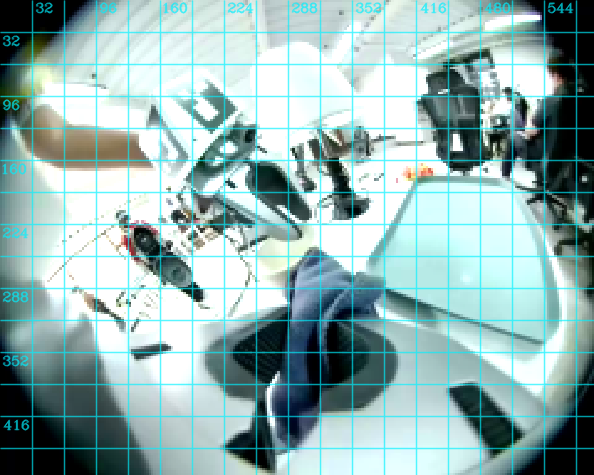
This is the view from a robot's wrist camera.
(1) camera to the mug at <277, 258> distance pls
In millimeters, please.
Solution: Around 173 mm
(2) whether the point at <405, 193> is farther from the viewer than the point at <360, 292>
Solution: Yes
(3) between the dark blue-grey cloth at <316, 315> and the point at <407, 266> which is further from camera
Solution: The point at <407, 266>
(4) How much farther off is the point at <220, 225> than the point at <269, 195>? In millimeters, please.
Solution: Around 893 mm
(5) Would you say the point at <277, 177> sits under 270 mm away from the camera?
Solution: Yes
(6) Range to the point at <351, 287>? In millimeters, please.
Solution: Around 90 mm
